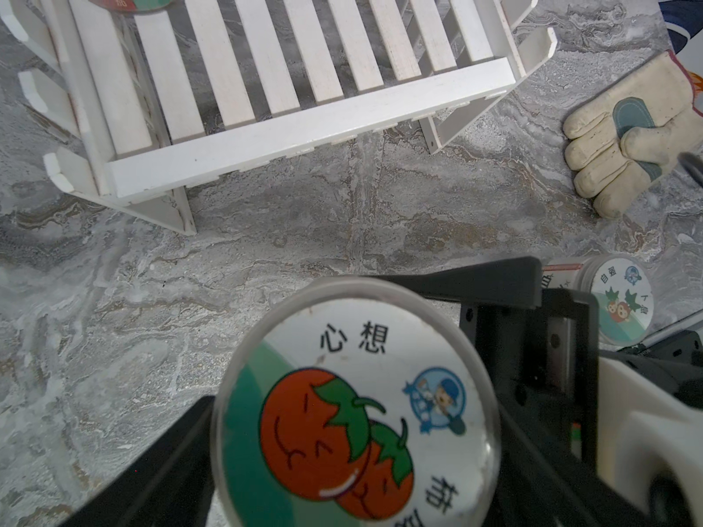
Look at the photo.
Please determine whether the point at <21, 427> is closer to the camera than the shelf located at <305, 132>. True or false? False
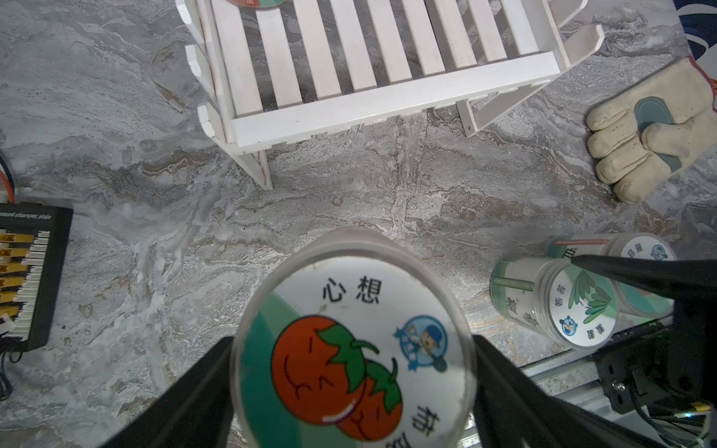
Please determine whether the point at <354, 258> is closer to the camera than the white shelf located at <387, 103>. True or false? True
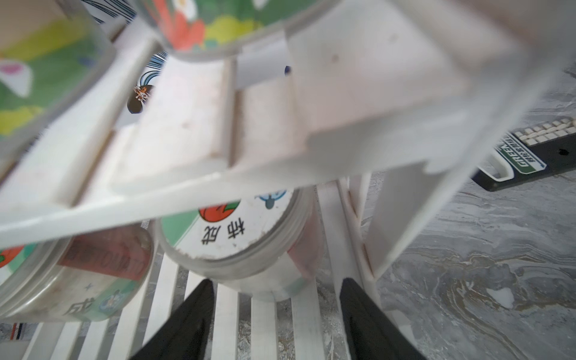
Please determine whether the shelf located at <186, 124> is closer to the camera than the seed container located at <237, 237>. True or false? True
